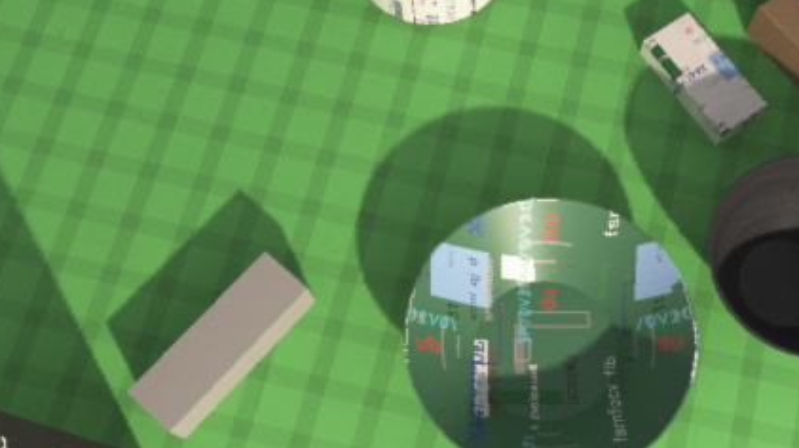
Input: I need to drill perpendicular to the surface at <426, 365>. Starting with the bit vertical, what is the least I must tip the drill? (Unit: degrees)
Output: 46
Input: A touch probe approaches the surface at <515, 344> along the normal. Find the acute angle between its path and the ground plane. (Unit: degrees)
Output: 90
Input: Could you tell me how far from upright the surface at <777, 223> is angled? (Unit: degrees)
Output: 36
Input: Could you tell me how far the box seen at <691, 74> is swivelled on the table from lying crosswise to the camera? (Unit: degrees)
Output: 57
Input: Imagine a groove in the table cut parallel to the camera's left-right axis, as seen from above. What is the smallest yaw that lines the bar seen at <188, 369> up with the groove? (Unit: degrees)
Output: 48
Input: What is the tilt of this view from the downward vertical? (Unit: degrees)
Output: 21
